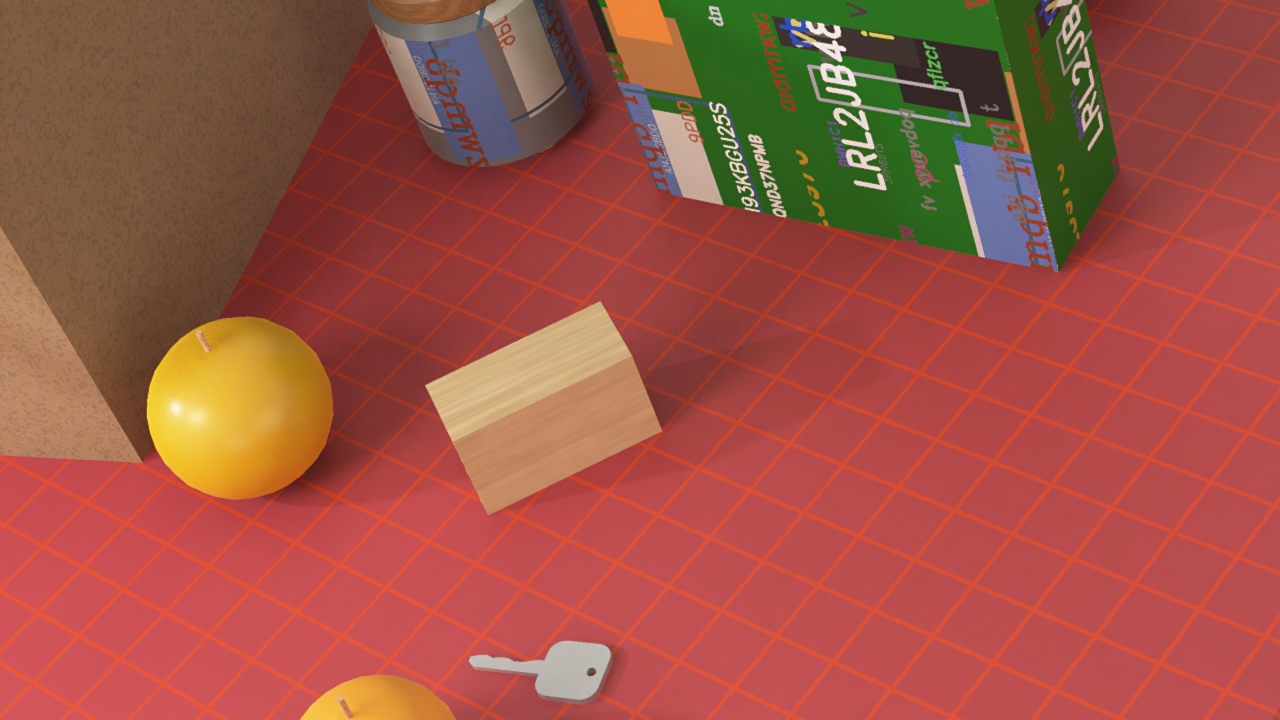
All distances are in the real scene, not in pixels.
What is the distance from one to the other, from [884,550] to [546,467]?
14.5 cm

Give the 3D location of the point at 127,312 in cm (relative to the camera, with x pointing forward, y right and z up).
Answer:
(115.6, -21.4, 2.0)

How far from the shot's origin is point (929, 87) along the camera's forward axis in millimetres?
1055

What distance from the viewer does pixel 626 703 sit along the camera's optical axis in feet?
3.31

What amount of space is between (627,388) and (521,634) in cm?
10.6

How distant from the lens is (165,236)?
1.18 metres

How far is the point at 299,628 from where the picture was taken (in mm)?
1078

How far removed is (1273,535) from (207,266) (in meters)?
0.49

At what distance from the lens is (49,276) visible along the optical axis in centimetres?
110.4

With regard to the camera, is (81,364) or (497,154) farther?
(497,154)

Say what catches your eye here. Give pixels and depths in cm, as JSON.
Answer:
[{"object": "key", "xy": [559, 671], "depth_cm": 102.3}]

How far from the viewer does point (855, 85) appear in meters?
1.08

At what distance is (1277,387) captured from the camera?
1.03 m

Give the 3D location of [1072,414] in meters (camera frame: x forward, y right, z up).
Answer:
(1.045, 0.164, -0.021)

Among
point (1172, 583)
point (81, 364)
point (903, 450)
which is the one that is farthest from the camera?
point (81, 364)

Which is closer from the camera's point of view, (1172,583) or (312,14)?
(1172,583)

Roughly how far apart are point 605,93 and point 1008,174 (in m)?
0.25

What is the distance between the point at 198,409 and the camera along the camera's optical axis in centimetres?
108.9
